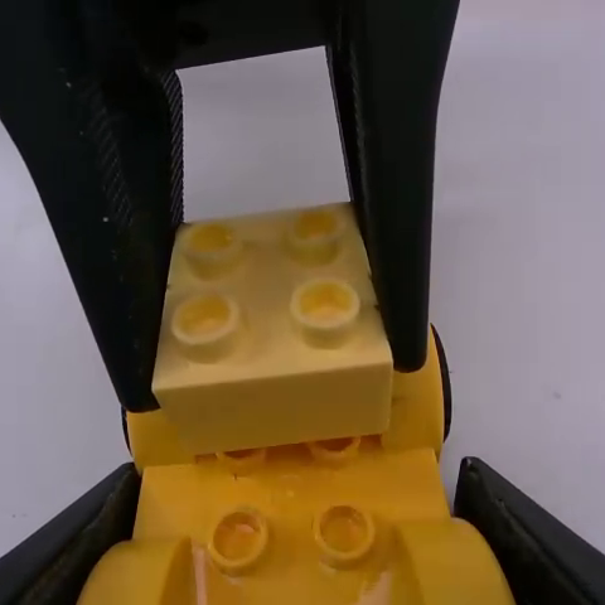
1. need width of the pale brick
3.3 cm
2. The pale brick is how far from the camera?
7.5 cm
